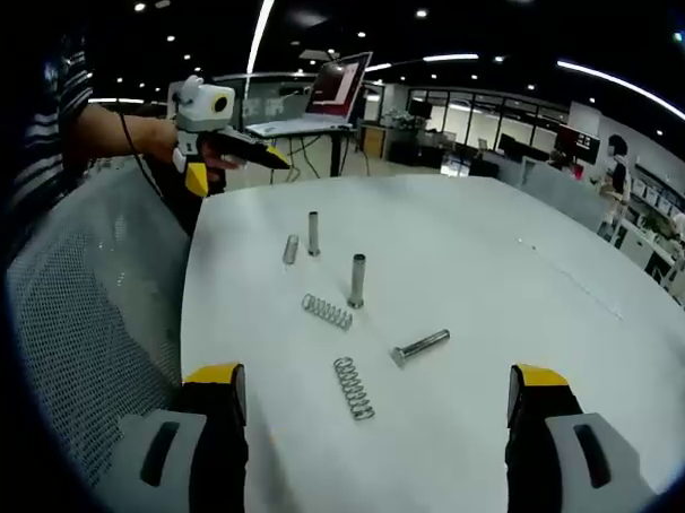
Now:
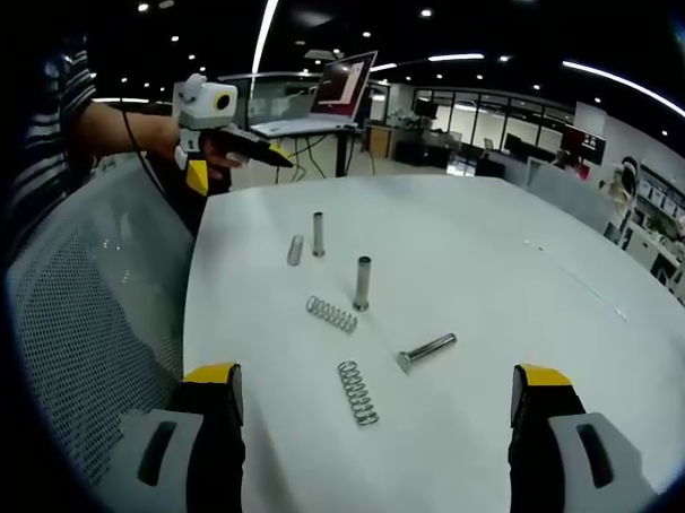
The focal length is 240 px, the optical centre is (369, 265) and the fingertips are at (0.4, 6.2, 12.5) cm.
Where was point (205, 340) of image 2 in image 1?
[201, 342]
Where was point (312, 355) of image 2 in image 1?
[309, 351]
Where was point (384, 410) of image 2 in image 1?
[379, 406]
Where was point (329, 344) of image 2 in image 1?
[325, 341]
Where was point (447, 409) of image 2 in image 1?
[440, 404]
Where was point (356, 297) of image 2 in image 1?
[351, 295]
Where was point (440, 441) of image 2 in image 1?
[434, 435]
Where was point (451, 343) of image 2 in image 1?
[445, 339]
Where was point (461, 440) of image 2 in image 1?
[455, 434]
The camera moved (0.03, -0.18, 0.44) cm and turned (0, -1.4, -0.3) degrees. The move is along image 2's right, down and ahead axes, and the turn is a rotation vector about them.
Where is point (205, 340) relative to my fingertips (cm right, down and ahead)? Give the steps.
Same point in image 1: (201, 342)
Lens distortion: too large to triangulate
Depth ≈ 17.9 cm
Right of the camera ≈ -15.4 cm
Down from the camera ≈ 7.0 cm
Offset = (right, down, depth) − fingertips = (-15.4, 7.0, 17.9) − (0.4, 6.2, 12.5) = (-15.8, 0.8, 5.4) cm
Is that point where the fingertips would close? no
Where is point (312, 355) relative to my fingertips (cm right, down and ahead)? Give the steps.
Same point in image 1: (309, 351)
Lens distortion: small
With the camera's turn undone = (309, 351) rotated by (0, 1.4, 0.3) degrees = (315, 350)
Shift in y = 350 − 355 = -5 px, too small to triangulate
Depth ≈ 18.8 cm
Right of the camera ≈ -4.8 cm
Down from the camera ≈ 7.5 cm
Offset = (right, down, depth) − fingertips = (-4.8, 7.5, 18.8) − (0.4, 6.2, 12.5) = (-5.2, 1.3, 6.3) cm
Is that point where the fingertips would close? no
